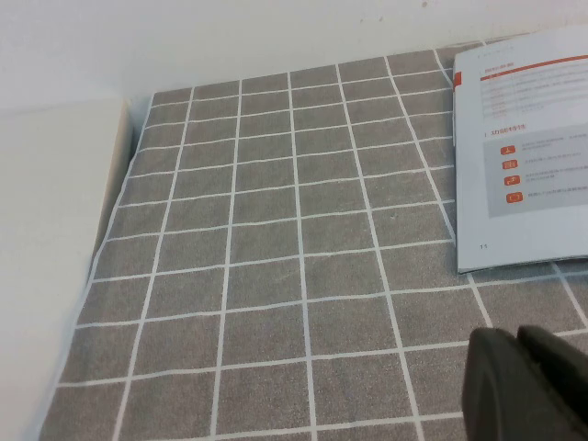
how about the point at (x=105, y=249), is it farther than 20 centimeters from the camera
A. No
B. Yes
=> B.
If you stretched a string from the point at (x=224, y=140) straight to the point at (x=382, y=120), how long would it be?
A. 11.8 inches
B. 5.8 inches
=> B.
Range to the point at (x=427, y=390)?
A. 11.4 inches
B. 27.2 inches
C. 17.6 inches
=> A.
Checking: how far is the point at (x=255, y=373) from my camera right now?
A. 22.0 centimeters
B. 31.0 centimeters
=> B.
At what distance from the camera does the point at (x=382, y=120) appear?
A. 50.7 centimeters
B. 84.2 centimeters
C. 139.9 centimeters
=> A.
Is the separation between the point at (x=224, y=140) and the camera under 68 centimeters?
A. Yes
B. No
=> A.
